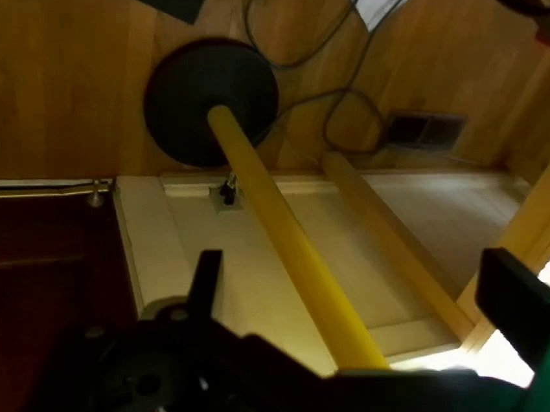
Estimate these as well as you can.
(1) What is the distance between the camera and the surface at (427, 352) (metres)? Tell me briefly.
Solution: I'd estimate 1.04 m.
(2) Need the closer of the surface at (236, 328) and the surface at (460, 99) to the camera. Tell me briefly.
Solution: I'd say the surface at (236, 328).
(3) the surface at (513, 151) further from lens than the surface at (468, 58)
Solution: Yep
